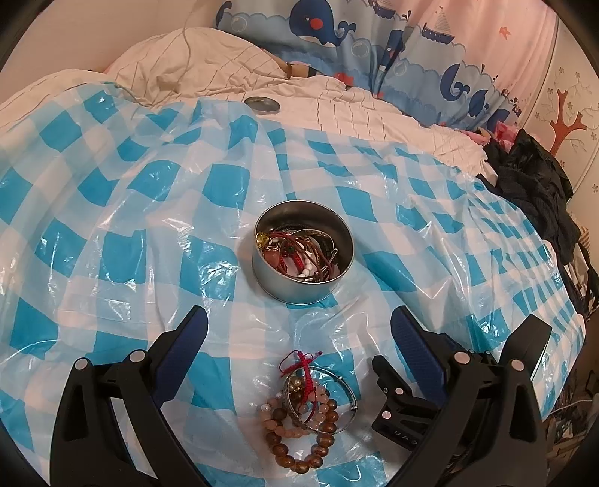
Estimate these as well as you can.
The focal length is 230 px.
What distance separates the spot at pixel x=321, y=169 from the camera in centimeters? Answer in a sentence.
It's roughly 35.1 cm from the lens.
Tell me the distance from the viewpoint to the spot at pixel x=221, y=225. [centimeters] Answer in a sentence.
The spot at pixel x=221, y=225 sits about 24.3 cm away.
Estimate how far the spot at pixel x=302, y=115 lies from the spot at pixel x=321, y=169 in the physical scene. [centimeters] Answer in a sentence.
They're about 32.5 cm apart.
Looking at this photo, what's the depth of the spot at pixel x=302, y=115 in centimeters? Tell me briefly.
Looks like 57.1 cm.
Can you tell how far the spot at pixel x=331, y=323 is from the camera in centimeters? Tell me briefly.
20.8 cm.
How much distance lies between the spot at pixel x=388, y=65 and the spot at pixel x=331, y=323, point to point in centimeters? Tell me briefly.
Looks like 105.1 cm.
